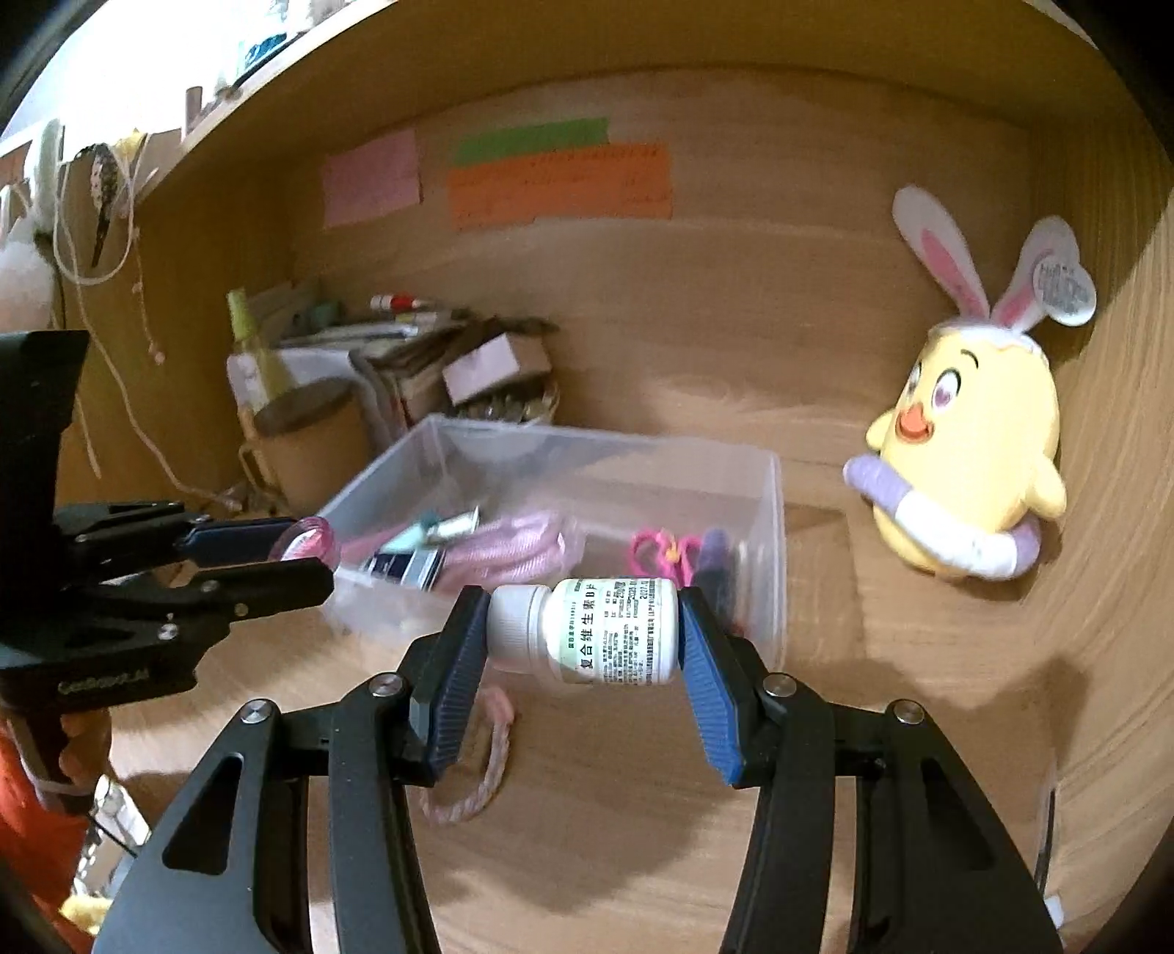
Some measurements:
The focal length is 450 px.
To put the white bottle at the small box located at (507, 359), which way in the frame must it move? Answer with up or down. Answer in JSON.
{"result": "up"}
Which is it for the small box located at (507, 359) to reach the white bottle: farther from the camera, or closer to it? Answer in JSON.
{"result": "closer"}
